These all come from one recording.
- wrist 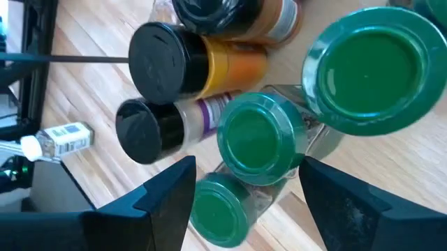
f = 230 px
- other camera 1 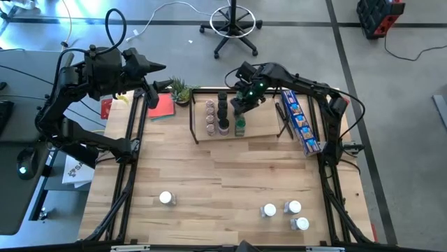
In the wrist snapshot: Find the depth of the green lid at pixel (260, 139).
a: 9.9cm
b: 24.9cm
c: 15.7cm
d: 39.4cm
a
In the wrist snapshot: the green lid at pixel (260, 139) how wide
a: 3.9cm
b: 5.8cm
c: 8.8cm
a
